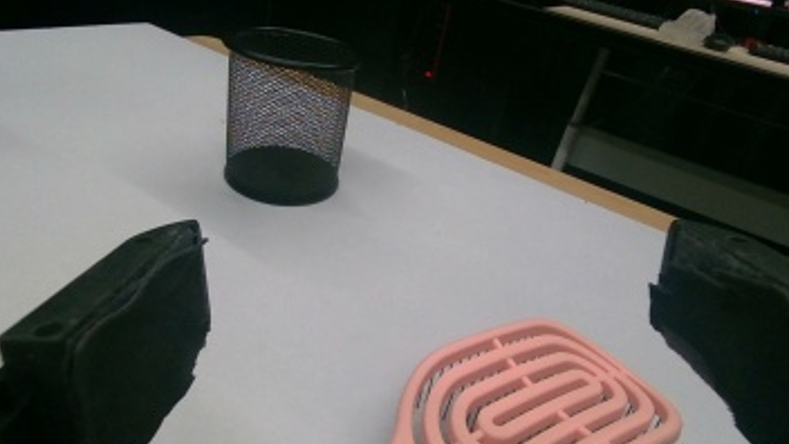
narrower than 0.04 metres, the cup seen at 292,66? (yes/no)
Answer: no
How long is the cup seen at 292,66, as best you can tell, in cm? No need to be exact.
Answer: 12 centimetres
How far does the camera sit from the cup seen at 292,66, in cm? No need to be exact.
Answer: 28 centimetres
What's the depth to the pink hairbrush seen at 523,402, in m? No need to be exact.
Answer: 0.18 metres
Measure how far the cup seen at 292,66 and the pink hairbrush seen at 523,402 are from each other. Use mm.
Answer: 213 millimetres
